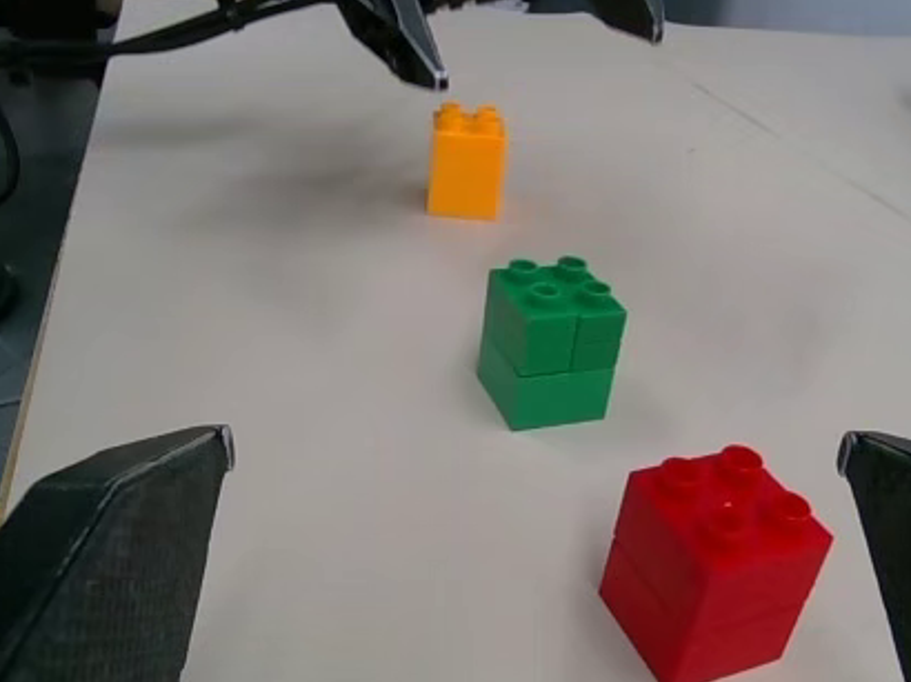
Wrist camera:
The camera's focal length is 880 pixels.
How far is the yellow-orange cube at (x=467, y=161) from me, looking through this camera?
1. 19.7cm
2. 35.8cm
2
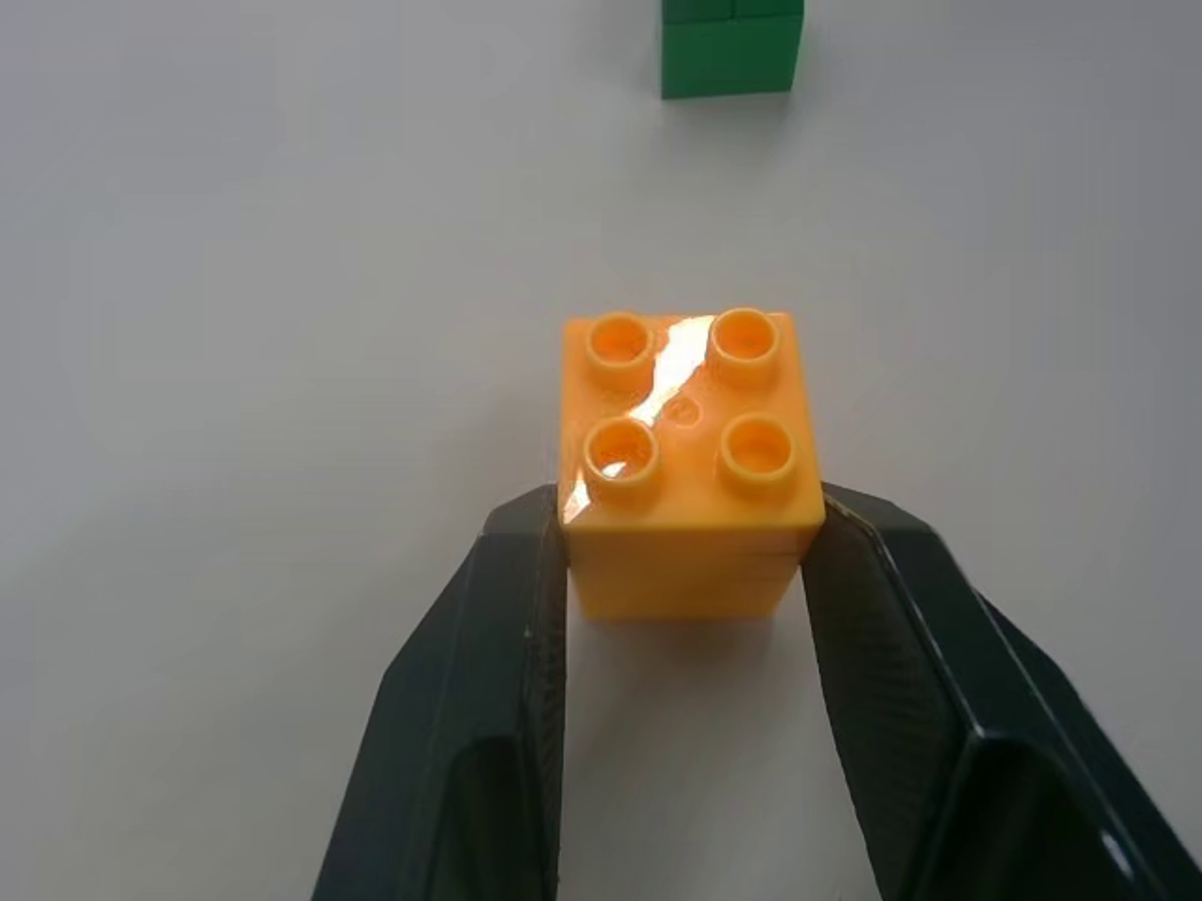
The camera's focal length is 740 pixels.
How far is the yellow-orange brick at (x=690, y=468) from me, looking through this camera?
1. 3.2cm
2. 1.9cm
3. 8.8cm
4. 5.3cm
3
